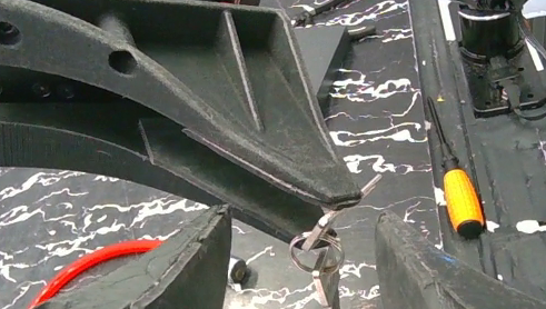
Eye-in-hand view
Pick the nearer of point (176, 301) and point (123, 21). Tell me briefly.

Point (176, 301) is closest.

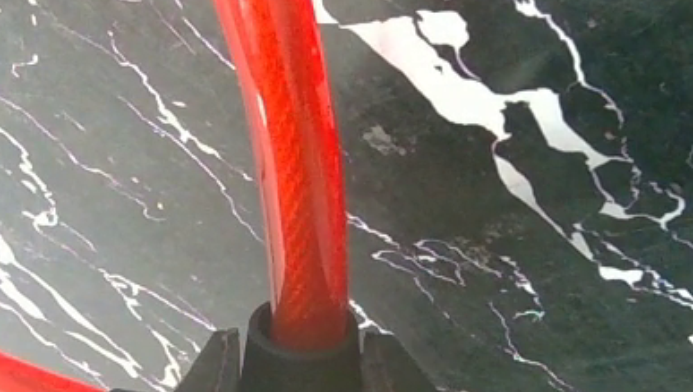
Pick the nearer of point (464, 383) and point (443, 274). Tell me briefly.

Point (443, 274) is closest.

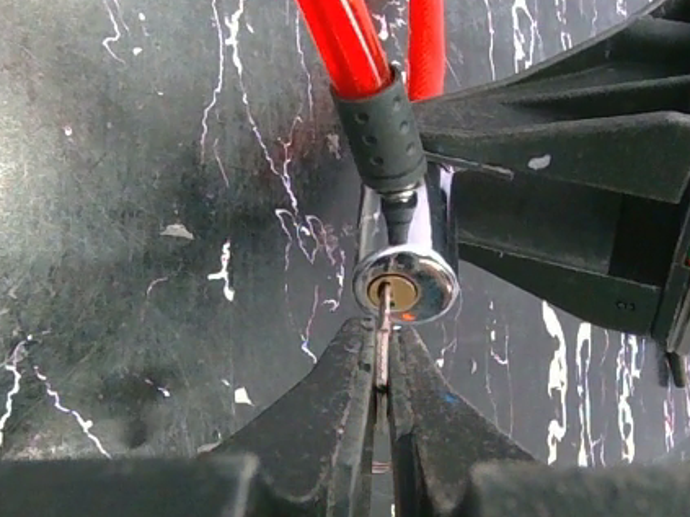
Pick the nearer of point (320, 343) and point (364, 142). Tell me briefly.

Point (364, 142) is closest.

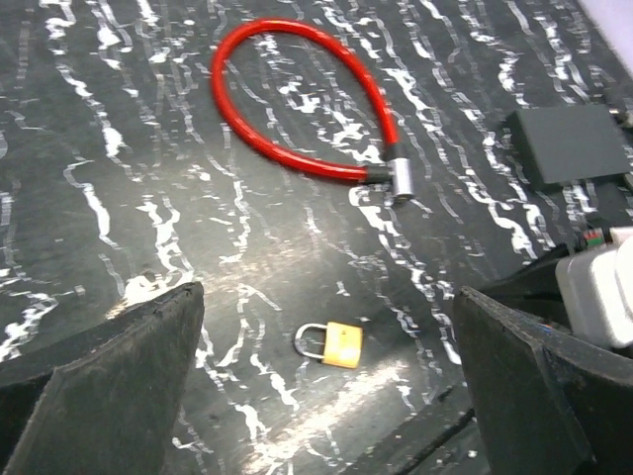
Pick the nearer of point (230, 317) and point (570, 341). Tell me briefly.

Point (570, 341) is closest.

